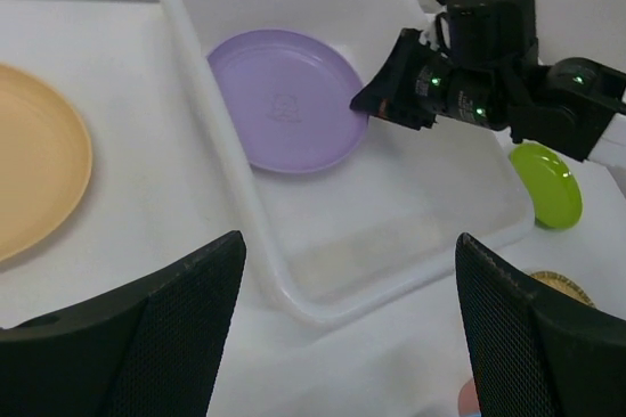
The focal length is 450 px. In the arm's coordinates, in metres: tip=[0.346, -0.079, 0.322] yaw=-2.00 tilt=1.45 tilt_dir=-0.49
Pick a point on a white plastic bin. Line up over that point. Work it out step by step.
White plastic bin: pixel (346, 238)
Going straight down, the gripper lands at: (204, 375)
Error right in the image ≈ 0.127 m
Error up in the image ≈ 0.156 m
Image right, in the arm's axes = (cos(yaw), sin(yaw)) = (cos(-2.00), sin(-2.00)) = (-0.416, -0.909)
Image up, in the arm's axes = (-sin(yaw), cos(yaw)) = (0.909, -0.416)
Move = error right · image right + error up · image up = 0.127 · (-0.416, -0.909) + 0.156 · (0.909, -0.416) = (0.089, -0.180) m
Target = tip + move = (0.346, -0.079) + (0.089, -0.180) = (0.435, -0.259) m
Length of the move = √(0.089² + (-0.180)²) = 0.201 m
Lined up to begin with (within 0.02 m)? 0.201 ≥ 0.02, so no
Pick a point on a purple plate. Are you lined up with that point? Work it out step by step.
Purple plate: pixel (287, 87)
Going straight down, the gripper lands at: (204, 375)
Error right in the image ≈ 0.036 m
Error up in the image ≈ 0.341 m
Image right, in the arm's axes = (cos(yaw), sin(yaw)) = (cos(-2.00), sin(-2.00)) = (-0.416, -0.909)
Image up, in the arm's axes = (-sin(yaw), cos(yaw)) = (0.909, -0.416)
Move = error right · image right + error up · image up = 0.036 · (-0.416, -0.909) + 0.341 · (0.909, -0.416) = (0.295, -0.175) m
Target = tip + move = (0.346, -0.079) + (0.295, -0.175) = (0.641, -0.254) m
Length of the move = √(0.295² + (-0.175)²) = 0.343 m
Lined up (within 0.02 m)? 0.343 ≥ 0.02, so no
